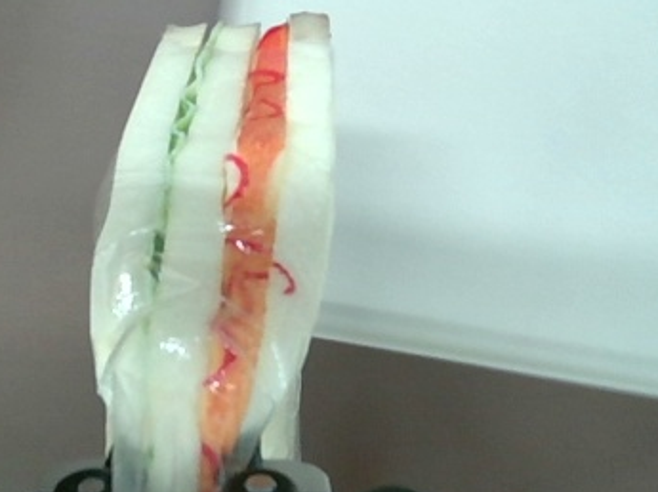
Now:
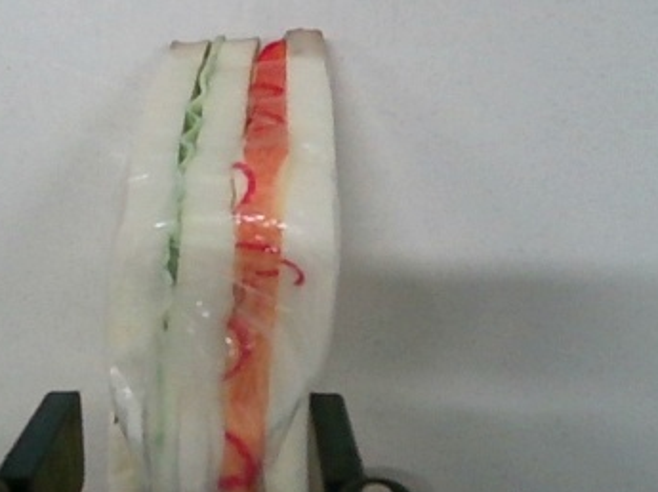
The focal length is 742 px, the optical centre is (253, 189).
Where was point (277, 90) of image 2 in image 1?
moved
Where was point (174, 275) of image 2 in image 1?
moved
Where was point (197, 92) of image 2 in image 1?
moved
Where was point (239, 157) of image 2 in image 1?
moved
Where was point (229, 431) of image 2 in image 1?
moved
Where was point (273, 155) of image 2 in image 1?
moved
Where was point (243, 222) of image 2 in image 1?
moved
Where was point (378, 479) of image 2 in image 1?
on the gripper
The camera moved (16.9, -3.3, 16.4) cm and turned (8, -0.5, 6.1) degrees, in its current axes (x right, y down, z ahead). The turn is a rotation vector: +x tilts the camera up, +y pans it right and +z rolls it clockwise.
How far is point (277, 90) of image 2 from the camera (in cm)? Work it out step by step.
Match in image 1: it moved, so can't triangulate
Depth by eye ≈ 17.7 cm
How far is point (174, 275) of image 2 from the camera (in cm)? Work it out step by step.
Match in image 1: it moved, so can't triangulate
Depth by eye ≈ 15.2 cm
